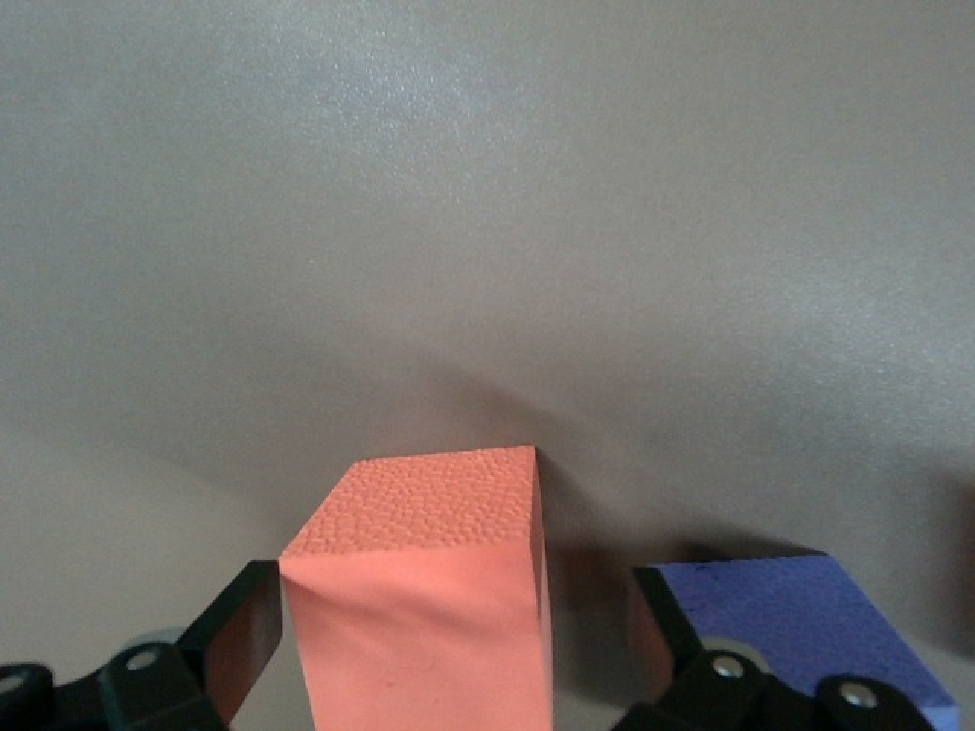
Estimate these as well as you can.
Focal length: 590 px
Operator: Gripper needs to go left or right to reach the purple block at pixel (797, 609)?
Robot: Right
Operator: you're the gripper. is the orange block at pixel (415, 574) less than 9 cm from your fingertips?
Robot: Yes
